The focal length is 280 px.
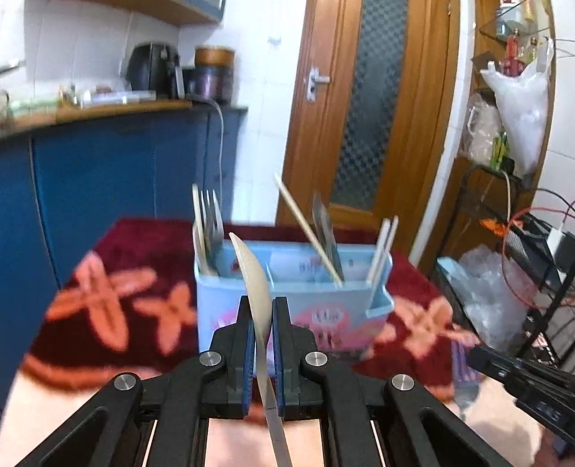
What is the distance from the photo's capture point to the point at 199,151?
1148 mm

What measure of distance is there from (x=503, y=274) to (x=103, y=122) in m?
1.02

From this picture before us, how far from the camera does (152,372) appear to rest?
22.0cm

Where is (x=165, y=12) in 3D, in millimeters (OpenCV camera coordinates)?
(-601, -1148, 983)

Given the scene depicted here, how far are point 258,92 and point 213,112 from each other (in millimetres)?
399

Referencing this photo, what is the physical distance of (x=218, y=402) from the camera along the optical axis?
65mm

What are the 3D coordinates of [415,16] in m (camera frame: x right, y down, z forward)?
(0.717, -1.147, 1.022)

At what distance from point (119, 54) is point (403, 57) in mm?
1445

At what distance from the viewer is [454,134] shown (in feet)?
4.11

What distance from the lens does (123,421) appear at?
48 millimetres

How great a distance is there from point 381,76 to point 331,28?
1.179 feet

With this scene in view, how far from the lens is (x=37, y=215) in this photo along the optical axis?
44.3 centimetres

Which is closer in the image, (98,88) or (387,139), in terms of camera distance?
(98,88)

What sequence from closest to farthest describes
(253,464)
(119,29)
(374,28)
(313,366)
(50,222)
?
(313,366), (253,464), (50,222), (119,29), (374,28)

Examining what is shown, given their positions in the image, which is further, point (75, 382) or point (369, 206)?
point (369, 206)

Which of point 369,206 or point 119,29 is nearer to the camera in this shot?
point 119,29

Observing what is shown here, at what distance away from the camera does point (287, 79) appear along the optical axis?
1.36 m

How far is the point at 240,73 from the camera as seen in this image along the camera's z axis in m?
1.39

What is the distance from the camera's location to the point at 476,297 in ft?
1.54

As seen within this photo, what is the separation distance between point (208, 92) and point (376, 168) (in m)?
0.97

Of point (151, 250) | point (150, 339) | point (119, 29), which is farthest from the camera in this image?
point (119, 29)

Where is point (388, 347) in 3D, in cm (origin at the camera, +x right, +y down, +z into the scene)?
(13.3, 14.6, 32.1)

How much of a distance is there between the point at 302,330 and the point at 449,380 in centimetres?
28.4
